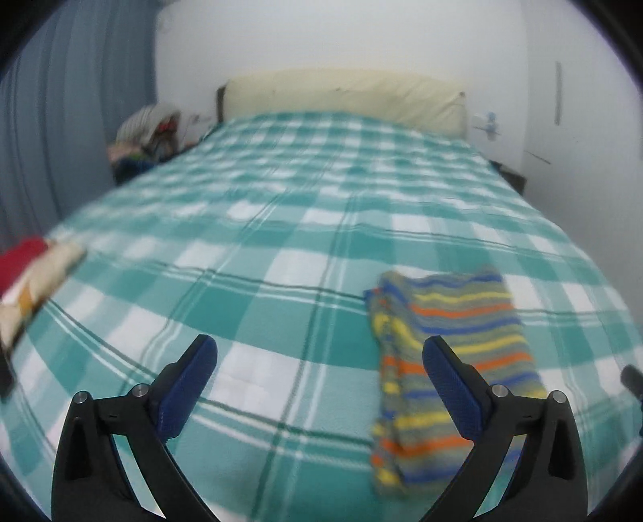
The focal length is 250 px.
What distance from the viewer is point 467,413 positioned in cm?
6.2

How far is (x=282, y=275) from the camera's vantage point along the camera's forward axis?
13.15 inches

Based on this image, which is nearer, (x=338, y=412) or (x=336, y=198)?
(x=338, y=412)

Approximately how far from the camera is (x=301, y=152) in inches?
40.99

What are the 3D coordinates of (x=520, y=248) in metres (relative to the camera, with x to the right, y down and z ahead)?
(0.411, -0.037, 0.380)

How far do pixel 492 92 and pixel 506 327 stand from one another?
6.257 feet

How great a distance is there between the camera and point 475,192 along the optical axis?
66.3 cm

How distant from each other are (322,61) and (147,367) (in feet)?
5.995

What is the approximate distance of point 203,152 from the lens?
1.208 m

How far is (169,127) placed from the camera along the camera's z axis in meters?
1.520

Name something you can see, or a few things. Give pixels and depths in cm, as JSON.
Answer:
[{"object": "teal-and-white checked blanket", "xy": [281, 248], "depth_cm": 38.5}, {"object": "long cream pillow", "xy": [346, 96], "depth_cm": 123.6}]

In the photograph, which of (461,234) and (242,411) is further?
(461,234)

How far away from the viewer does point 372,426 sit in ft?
0.573

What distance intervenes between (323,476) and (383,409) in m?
0.077

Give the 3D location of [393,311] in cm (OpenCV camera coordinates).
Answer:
(7.8, 4.7, 24.8)

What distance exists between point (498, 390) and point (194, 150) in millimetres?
1663

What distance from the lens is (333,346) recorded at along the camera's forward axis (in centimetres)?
24.8

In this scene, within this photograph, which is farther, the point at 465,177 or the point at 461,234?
the point at 465,177
